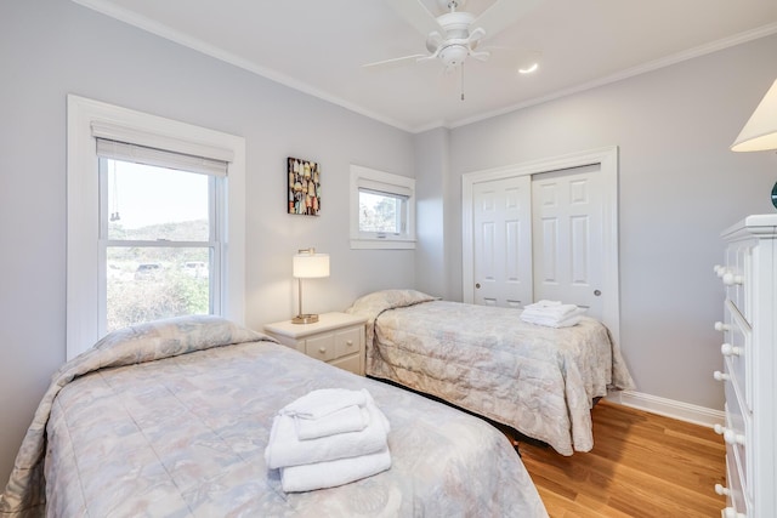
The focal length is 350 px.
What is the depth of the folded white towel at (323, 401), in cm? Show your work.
Endpoints: (279, 413), (366, 391)
Real size: about 25.9 cm
Apparent size = sqrt((366 - 279)^2 + (413 - 391)^2) = 90 px
Distance from the camera = focal length * real size / apparent size = 350 * 25.9 / 90 = 100.7 cm
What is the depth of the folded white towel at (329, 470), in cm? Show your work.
Endpoints: (281, 483), (391, 462)
Real size: about 26.8 cm
Apparent size = sqrt((391 - 281)^2 + (483 - 462)^2) = 112 px
Distance from the camera = focal length * real size / apparent size = 350 * 26.8 / 112 = 83.8 cm
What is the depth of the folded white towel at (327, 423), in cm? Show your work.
Endpoints: (295, 429), (368, 416)
Real size: about 19.2 cm
Apparent size = sqrt((368 - 295)^2 + (429 - 416)^2) = 74 px
Distance from the camera = focal length * real size / apparent size = 350 * 19.2 / 74 = 90.8 cm
